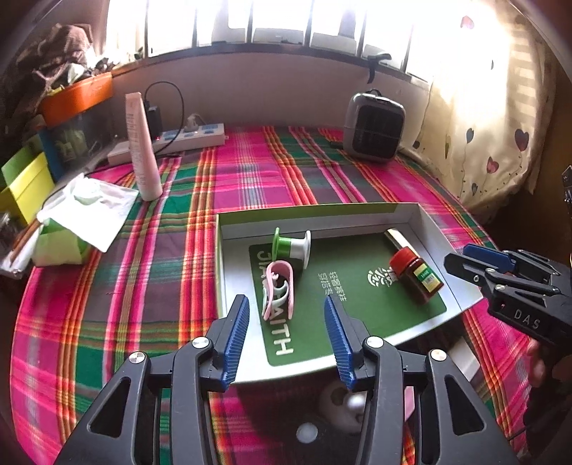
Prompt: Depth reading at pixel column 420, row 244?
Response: 0.240 meters

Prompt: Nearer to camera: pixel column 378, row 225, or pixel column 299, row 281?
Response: pixel column 299, row 281

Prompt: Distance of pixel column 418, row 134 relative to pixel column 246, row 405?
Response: 0.711 meters

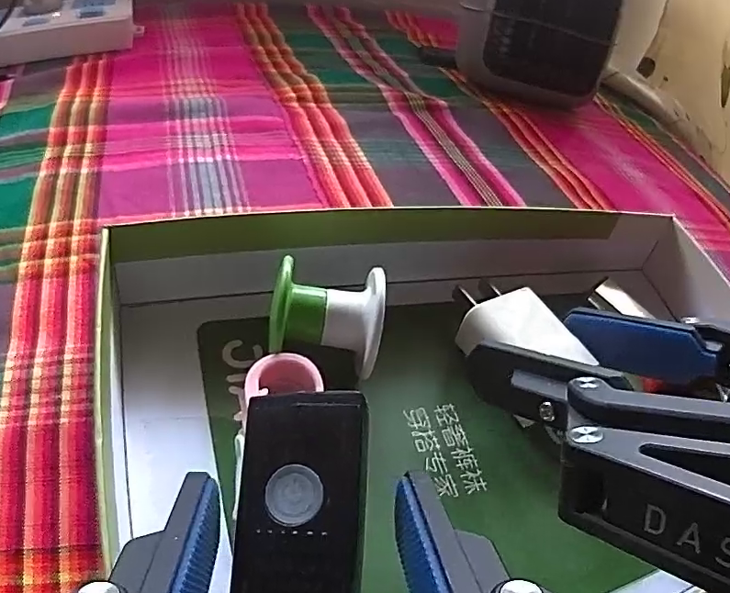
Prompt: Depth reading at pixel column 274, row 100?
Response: 0.312 meters

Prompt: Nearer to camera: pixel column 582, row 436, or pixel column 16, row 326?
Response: pixel column 582, row 436

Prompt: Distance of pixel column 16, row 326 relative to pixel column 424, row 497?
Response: 0.146 meters

